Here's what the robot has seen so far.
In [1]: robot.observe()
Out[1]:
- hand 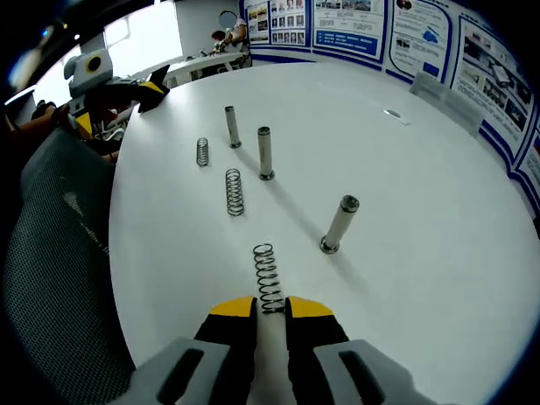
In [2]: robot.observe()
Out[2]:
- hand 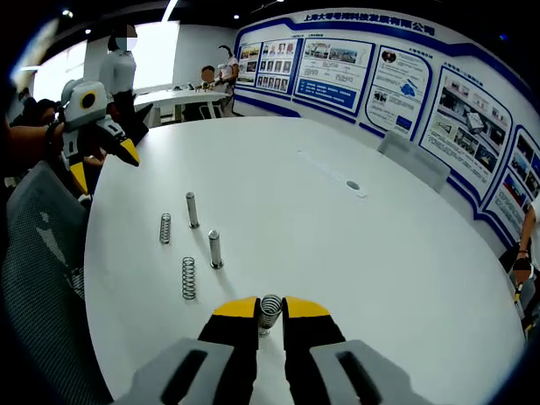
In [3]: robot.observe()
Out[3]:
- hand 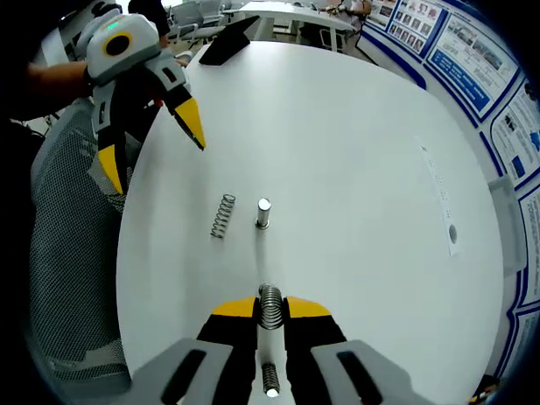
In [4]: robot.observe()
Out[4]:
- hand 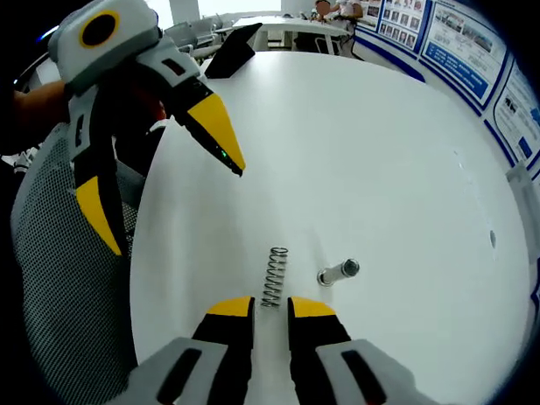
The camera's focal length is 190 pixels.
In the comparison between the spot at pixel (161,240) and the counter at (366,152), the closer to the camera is the spot at pixel (161,240).
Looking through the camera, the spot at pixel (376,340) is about 4 inches away.
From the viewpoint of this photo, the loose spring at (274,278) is 6 inches away.
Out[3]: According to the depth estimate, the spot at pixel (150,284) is 7 inches from the camera.
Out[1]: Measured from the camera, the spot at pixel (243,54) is 65 inches away.
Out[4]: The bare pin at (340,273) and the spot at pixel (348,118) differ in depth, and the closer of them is the bare pin at (340,273).
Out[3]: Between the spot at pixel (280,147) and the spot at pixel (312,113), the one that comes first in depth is the spot at pixel (280,147).
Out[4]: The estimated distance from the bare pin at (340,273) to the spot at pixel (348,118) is 10 inches.
